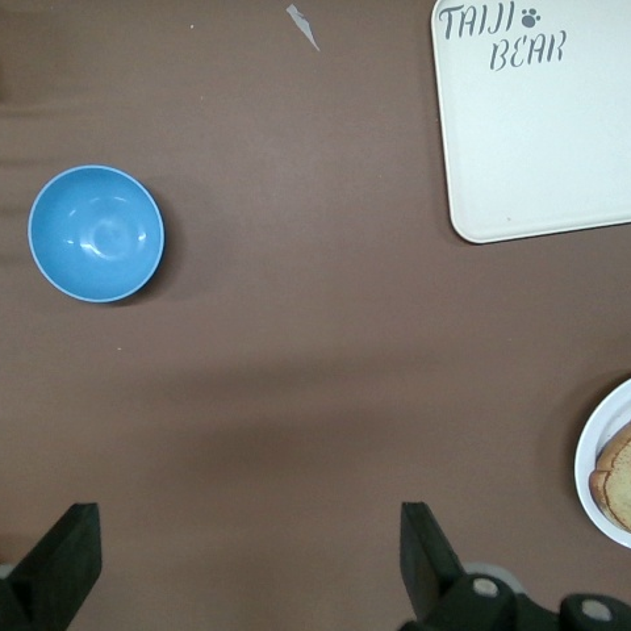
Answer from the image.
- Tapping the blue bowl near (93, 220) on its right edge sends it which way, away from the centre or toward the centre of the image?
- away from the centre
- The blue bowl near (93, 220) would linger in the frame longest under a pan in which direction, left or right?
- left
